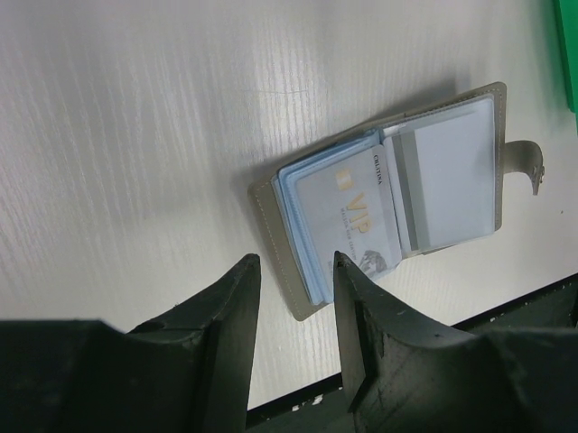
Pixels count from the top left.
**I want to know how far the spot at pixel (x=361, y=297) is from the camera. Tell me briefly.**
Approximately 9.5 cm.

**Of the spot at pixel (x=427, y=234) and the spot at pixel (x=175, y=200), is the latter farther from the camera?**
No.

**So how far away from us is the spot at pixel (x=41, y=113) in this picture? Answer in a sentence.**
I'd estimate 13.9 cm.

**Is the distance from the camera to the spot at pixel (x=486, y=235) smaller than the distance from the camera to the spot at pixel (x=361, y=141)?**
No.

